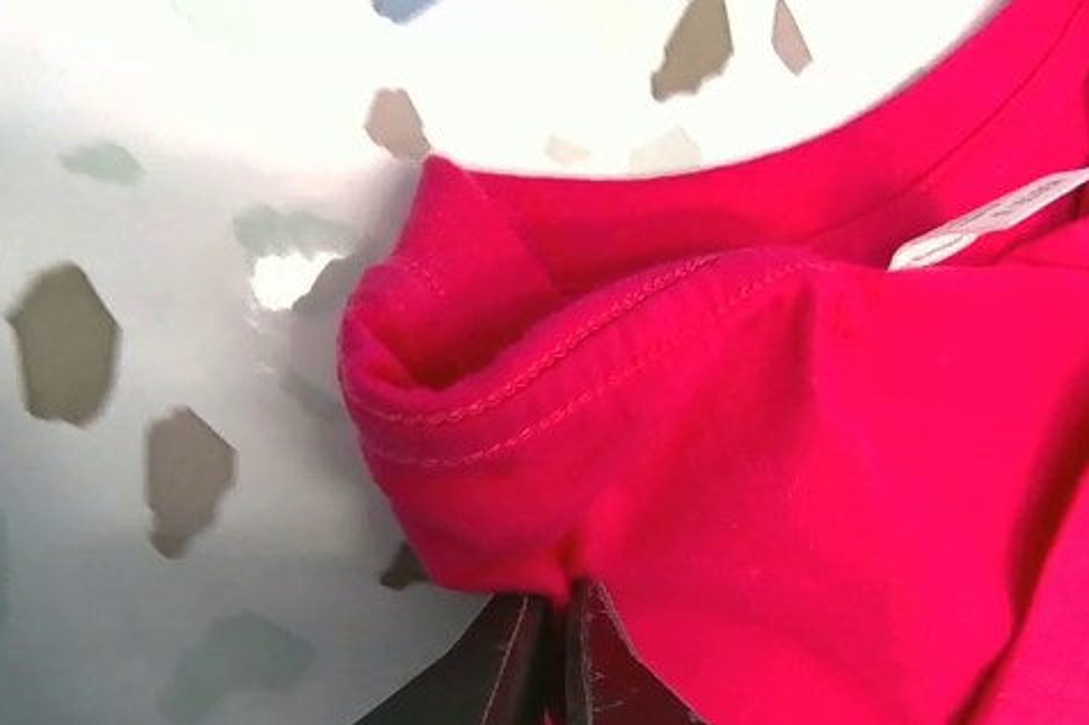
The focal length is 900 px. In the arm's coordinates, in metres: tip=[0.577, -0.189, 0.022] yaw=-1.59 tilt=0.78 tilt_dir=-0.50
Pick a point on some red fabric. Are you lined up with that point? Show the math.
Red fabric: pixel (973, 518)
Spot straight below the gripper: (548, 587)
Offset right in the picture ≈ 0.099 m
Offset up in the picture ≈ 0.003 m
Picture right, in the arm's axes = (cos(yaw), sin(yaw)) = (cos(-1.59), sin(-1.59)) = (-0.019, -1.000)
Picture up, in the arm's axes = (-sin(yaw), cos(yaw)) = (1.000, -0.019)
Move = offset right · picture right + offset up · picture up = 0.099 · (-0.019, -1.000) + 0.003 · (1.000, -0.019) = (0.001, -0.099) m
Goal = tip + move = (0.577, -0.189) + (0.001, -0.099) = (0.578, -0.288) m
Length of the move = √(0.001² + (-0.099)²) = 0.099 m
Lined up (within 0.02 m)? 0.099 ≥ 0.02, so no
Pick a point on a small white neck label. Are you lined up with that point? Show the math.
Small white neck label: pixel (1019, 204)
Spot straight below the gripper: (548, 587)
Offset right in the picture ≈ 0.100 m
Offset up in the picture ≈ 0.068 m
Picture right, in the arm's axes = (cos(yaw), sin(yaw)) = (cos(-1.59), sin(-1.59)) = (-0.019, -1.000)
Picture up, in the arm's axes = (-sin(yaw), cos(yaw)) = (1.000, -0.019)
Move = offset right · picture right + offset up · picture up = 0.100 · (-0.019, -1.000) + 0.068 · (1.000, -0.019) = (0.066, -0.101) m
Goal = tip + move = (0.577, -0.189) + (0.066, -0.101) = (0.643, -0.290) m
Length of the move = √(0.066² + (-0.101)²) = 0.121 m
Lined up (within 0.02 m)? 0.121 ≥ 0.02, so no
